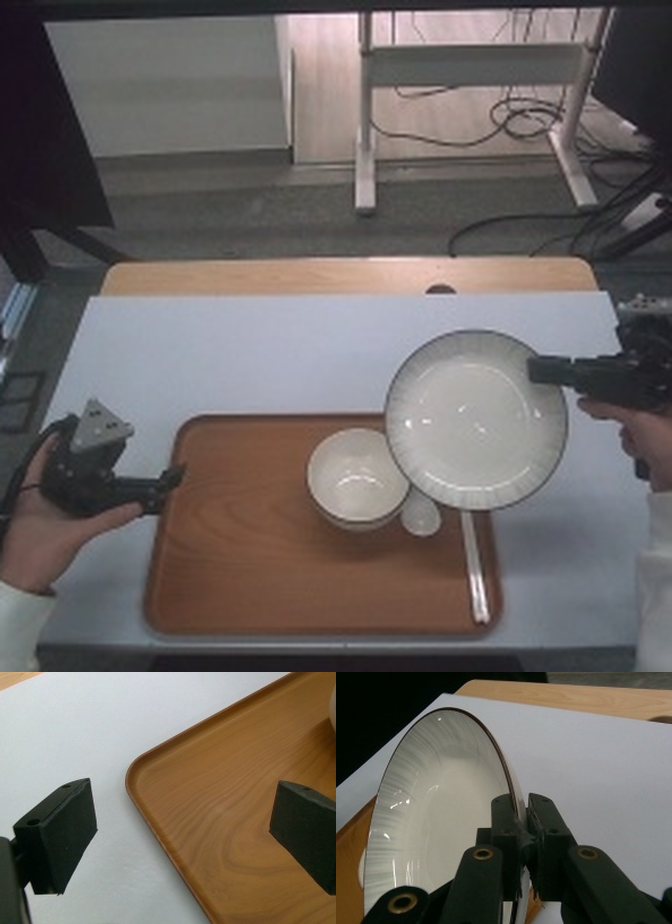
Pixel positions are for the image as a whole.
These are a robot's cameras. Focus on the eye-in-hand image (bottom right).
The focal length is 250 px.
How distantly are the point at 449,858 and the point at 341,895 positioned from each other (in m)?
0.278

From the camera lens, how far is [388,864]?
0.210 meters

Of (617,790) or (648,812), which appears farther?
(617,790)

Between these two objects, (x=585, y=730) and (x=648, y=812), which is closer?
(x=648, y=812)

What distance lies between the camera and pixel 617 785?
30.2 cm

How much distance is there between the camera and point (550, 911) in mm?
241

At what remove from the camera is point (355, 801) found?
19.78 inches

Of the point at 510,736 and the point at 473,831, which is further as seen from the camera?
the point at 510,736

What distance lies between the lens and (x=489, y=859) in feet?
0.221

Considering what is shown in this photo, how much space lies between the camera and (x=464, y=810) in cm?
18.1

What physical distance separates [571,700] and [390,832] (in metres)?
0.411

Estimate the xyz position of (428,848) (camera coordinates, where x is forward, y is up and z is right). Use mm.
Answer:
(203, -42, -63)

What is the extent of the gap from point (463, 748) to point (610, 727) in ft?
0.893

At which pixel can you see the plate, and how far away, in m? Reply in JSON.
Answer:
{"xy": [429, 818], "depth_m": 0.207}

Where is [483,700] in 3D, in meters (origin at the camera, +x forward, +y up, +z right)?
(0.562, 0.222, -0.047)

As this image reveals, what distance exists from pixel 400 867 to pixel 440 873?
1.81 inches

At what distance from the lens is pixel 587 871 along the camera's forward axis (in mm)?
63

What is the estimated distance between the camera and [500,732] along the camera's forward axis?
0.462 metres
